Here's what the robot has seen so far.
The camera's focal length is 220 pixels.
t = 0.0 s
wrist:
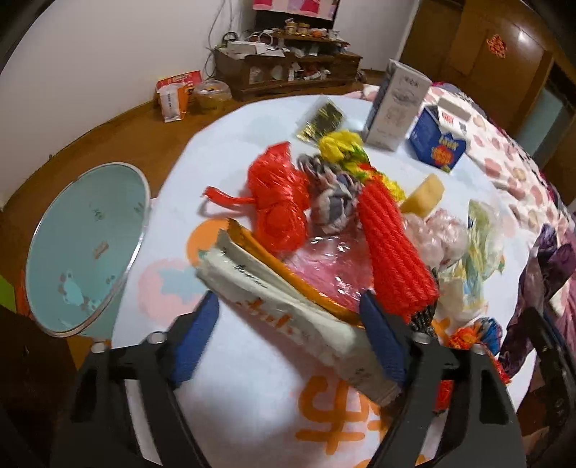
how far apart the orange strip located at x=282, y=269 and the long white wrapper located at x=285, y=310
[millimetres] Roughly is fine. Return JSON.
{"estimate_mm": 24}

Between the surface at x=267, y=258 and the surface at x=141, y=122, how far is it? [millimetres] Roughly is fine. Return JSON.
{"estimate_mm": 1818}

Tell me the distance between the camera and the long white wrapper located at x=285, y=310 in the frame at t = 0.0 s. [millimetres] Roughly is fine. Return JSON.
{"estimate_mm": 114}

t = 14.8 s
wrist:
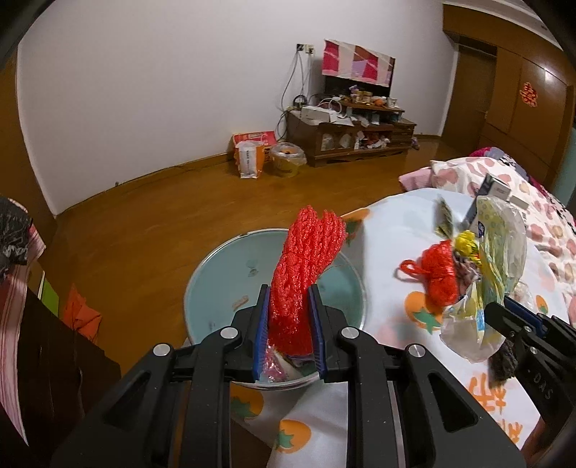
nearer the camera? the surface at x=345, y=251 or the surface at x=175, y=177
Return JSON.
{"estimate": "surface at x=345, y=251"}

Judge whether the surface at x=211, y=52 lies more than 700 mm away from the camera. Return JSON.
{"estimate": true}

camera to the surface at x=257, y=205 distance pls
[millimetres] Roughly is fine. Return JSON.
{"estimate_mm": 1406}

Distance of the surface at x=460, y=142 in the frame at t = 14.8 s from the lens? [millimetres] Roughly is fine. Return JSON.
{"estimate_mm": 2845}

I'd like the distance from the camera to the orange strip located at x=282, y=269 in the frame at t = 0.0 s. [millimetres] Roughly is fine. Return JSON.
{"estimate_mm": 127}

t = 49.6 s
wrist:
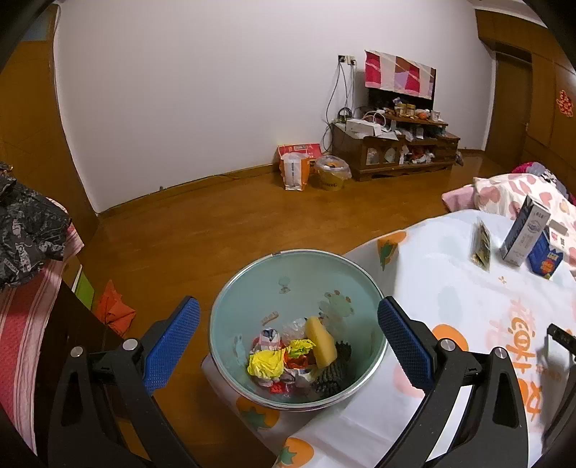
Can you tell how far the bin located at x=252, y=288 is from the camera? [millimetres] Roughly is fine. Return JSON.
{"estimate_mm": 330}

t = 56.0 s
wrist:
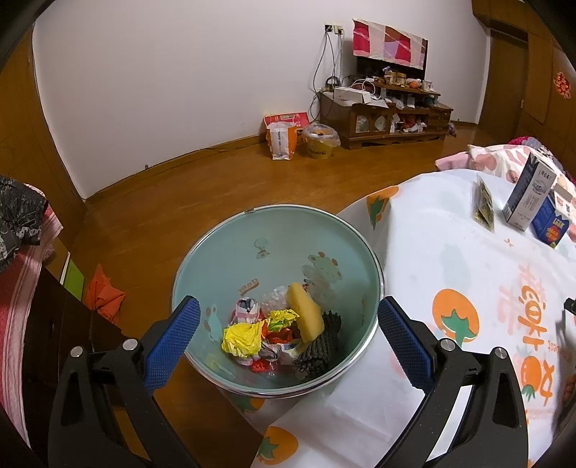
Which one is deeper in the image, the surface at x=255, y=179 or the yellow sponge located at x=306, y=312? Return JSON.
{"estimate": "surface at x=255, y=179"}

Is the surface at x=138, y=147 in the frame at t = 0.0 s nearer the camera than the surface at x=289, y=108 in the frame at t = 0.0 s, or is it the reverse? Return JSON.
{"estimate": "surface at x=289, y=108 in the frame at t = 0.0 s"}

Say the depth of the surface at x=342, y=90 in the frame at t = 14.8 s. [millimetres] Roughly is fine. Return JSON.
{"estimate_mm": 1734}

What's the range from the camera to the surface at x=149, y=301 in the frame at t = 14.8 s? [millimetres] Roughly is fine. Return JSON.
{"estimate_mm": 861}

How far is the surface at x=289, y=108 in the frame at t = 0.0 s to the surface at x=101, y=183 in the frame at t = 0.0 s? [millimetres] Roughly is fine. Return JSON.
{"estimate_mm": 299}

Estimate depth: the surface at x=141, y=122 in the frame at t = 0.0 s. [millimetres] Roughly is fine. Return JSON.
{"estimate_mm": 1257}

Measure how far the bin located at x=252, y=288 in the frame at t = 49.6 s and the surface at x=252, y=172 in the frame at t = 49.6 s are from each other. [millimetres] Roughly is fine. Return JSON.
{"estimate_mm": 1727}

